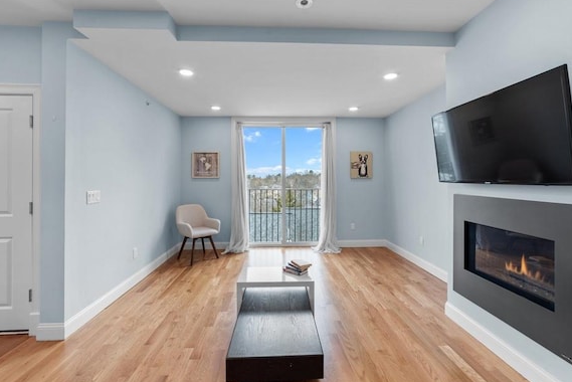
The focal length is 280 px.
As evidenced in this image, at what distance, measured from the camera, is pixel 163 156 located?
4.34 meters

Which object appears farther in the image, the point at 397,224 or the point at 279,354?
the point at 397,224

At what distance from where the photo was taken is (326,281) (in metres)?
3.55

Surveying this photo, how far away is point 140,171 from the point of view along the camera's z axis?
3.58m

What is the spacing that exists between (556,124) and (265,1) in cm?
191

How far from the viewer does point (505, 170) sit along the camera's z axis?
1.83 meters

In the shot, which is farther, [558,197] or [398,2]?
[398,2]

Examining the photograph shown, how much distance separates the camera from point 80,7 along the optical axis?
6.76ft

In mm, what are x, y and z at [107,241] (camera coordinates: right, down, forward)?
(-1809, 511, 2879)

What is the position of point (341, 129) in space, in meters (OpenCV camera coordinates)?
(1.02, -1.15, 5.23)

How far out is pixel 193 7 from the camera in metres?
2.06

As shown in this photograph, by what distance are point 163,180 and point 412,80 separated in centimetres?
372

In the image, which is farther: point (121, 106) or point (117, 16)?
point (121, 106)

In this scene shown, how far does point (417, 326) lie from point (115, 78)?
12.4 ft

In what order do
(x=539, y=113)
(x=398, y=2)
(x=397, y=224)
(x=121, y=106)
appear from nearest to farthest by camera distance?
(x=539, y=113) → (x=398, y=2) → (x=121, y=106) → (x=397, y=224)

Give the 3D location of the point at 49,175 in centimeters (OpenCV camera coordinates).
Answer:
(-192, -13, 229)

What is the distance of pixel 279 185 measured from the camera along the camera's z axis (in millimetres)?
5339

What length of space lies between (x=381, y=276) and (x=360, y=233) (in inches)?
64.2

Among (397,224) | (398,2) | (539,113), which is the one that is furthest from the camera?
(397,224)

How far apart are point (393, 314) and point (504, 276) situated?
101 centimetres

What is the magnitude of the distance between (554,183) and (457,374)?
1.33m

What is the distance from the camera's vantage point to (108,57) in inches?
103

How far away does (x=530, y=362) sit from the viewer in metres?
1.81
